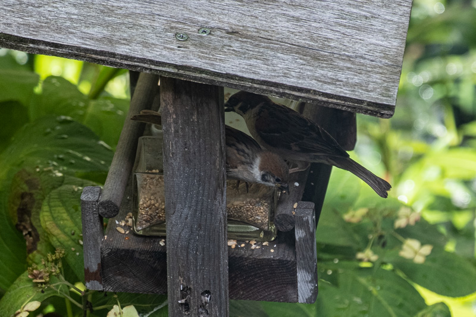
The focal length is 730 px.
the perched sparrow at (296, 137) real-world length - 13.1cm
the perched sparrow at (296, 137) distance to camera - 52.1cm
